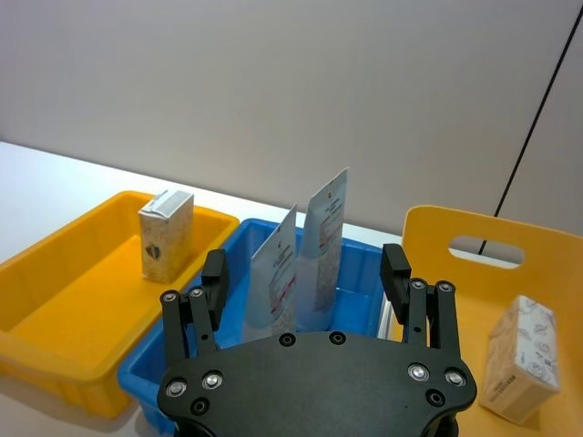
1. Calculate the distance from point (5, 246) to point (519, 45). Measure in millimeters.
The distance is about 671 millimeters.
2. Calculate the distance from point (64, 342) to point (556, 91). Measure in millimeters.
The distance is about 591 millimeters.
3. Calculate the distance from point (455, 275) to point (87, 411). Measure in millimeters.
The distance is about 402 millimeters.
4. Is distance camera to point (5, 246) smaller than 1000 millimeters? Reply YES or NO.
YES.
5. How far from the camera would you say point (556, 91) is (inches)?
16.2 inches or so.
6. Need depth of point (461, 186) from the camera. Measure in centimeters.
I'd say 49.7 centimeters.
